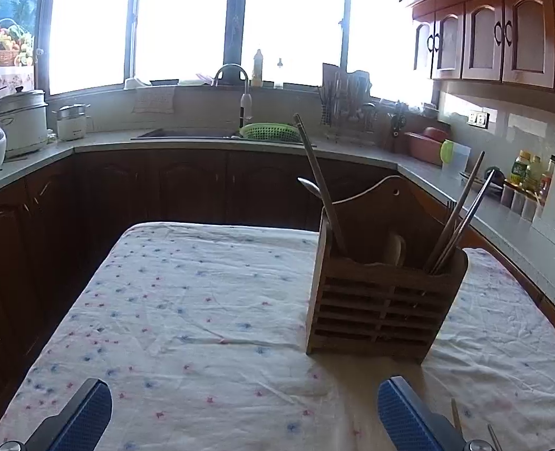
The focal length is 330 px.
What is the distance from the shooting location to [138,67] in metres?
1.776

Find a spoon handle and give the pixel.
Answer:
(311, 187)

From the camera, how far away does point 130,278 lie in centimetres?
41.5

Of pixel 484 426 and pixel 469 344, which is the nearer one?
pixel 484 426

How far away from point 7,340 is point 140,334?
36.60 inches

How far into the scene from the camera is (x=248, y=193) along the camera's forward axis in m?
1.359

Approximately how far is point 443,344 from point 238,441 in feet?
0.928

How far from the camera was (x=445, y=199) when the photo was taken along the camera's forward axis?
92.0 cm

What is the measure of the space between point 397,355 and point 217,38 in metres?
1.994

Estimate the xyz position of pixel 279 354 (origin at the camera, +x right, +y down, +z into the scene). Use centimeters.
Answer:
(0.3, 13.2, 31.7)

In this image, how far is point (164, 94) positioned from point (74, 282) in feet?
3.684

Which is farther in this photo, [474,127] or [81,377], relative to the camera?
[474,127]

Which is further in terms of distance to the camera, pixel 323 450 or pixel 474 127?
pixel 474 127

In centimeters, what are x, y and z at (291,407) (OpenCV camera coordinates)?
(1.6, 15.9, 25.5)

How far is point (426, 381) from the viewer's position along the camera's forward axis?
0.296 m

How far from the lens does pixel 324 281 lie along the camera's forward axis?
29.2 cm

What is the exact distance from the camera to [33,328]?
37.02 inches

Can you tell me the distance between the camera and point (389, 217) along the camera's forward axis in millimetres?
327
